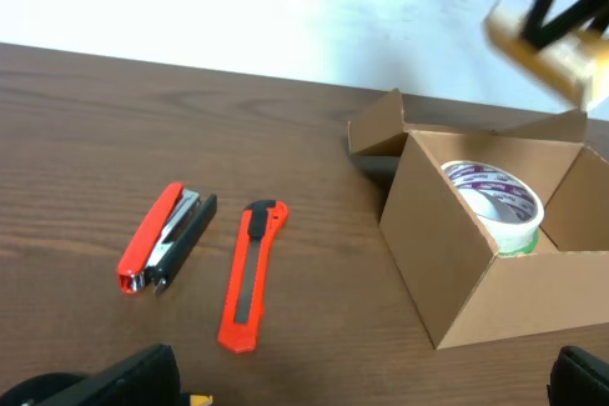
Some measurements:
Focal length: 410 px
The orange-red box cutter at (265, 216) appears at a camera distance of 33.8 cm.
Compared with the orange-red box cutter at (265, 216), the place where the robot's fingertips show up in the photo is lower.
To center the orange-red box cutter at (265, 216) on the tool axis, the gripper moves 8.1 cm to the left and 7.0 cm down.
